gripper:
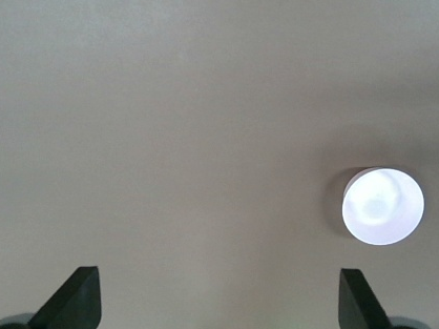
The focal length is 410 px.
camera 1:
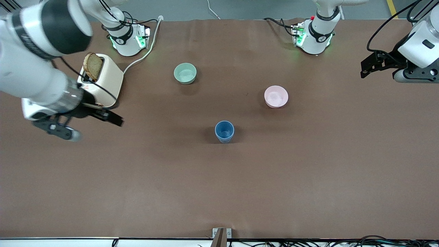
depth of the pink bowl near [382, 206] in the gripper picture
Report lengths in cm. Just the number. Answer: 62.9
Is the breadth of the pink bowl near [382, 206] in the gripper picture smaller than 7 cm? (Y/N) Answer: N
